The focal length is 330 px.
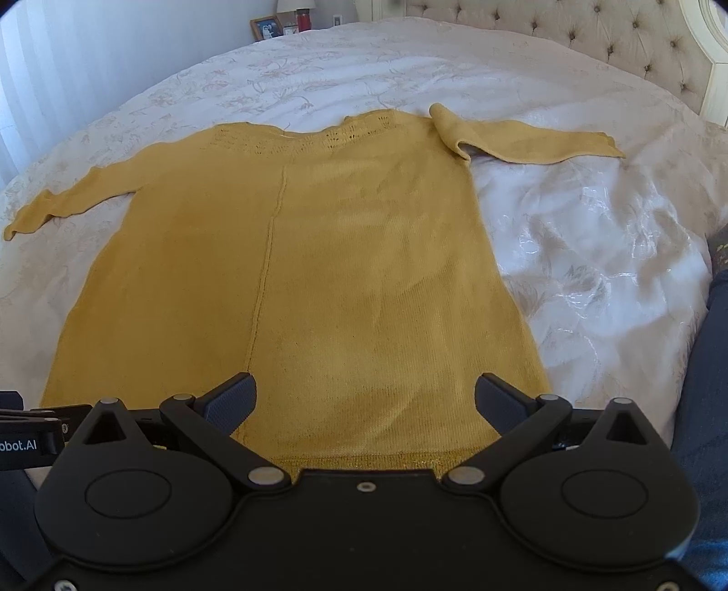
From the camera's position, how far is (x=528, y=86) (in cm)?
54.3

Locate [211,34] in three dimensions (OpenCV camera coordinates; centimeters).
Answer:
(-78.5, -130.9, 118.7)

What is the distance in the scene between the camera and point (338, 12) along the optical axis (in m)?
1.326

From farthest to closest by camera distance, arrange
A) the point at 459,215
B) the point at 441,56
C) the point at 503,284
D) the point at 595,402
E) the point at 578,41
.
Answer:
1. the point at 578,41
2. the point at 441,56
3. the point at 459,215
4. the point at 503,284
5. the point at 595,402

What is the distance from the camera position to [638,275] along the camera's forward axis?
9.93 inches

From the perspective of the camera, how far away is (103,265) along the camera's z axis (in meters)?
0.283

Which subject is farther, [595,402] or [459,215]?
[459,215]

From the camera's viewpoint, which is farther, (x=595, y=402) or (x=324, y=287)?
(x=324, y=287)

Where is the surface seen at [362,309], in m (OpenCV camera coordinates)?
(-0.004, 0.010, 0.251)

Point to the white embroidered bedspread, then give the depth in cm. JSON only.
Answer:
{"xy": [591, 254], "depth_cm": 27.4}

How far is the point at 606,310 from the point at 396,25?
1.176 m

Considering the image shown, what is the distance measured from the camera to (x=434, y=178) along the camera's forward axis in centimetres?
34.5

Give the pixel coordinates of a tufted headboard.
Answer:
(591, 36)

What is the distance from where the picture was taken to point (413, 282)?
0.265 meters

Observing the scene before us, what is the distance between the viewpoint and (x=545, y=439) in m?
0.067

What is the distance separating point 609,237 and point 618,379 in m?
0.167

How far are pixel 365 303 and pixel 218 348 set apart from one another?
0.379 ft

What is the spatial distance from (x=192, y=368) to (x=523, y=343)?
0.243 metres

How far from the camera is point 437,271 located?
272mm
